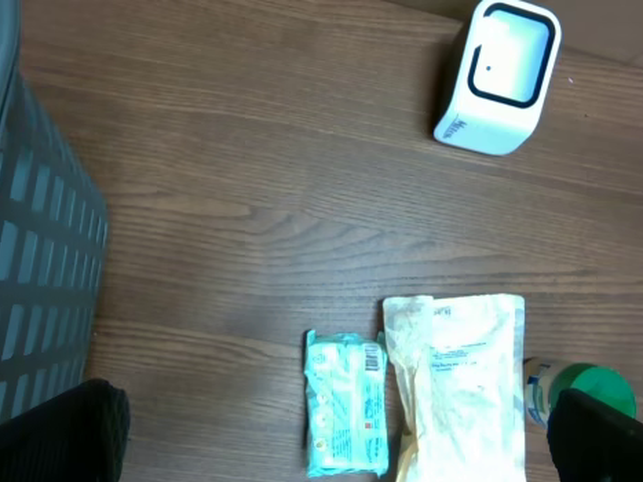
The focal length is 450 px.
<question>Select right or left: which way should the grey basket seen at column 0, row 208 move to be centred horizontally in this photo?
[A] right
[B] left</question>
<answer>A</answer>
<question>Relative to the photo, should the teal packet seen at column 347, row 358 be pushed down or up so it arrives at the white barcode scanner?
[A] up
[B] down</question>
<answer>A</answer>
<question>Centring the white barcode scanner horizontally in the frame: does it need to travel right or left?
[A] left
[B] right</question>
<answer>A</answer>
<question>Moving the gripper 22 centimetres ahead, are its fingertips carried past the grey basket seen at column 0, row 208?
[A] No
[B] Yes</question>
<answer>B</answer>
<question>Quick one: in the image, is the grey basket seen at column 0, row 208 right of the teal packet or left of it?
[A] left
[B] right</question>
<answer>A</answer>
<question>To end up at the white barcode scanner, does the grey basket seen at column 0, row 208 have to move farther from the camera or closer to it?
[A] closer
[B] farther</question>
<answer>B</answer>
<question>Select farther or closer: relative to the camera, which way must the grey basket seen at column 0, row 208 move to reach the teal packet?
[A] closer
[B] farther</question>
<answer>B</answer>
